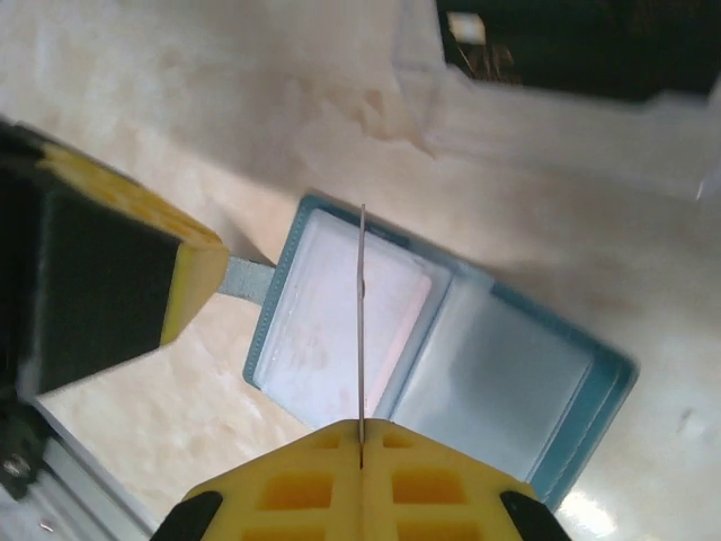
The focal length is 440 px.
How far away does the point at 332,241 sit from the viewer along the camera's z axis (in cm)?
19.7

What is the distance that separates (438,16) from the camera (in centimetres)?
14.8

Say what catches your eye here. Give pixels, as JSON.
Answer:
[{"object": "credit card", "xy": [361, 327]}]

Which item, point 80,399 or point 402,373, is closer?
point 402,373

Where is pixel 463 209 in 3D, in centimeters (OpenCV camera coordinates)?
(4.2, -2.7, 18.2)

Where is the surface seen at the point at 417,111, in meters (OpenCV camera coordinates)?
(0.024, -0.070, 0.188)

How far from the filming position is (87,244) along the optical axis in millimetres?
109

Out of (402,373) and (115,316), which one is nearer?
(115,316)

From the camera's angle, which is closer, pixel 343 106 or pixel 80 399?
pixel 343 106

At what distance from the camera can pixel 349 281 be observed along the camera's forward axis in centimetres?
19.4

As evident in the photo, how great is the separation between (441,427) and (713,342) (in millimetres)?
104

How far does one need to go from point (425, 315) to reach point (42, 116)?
301 mm

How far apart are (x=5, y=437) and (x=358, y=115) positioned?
0.365 m

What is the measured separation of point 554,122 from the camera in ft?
0.540

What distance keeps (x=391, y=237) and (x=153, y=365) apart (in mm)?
175

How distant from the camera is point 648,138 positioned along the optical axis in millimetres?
152

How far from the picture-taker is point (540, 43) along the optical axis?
0.140m

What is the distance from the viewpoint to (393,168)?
19.4cm
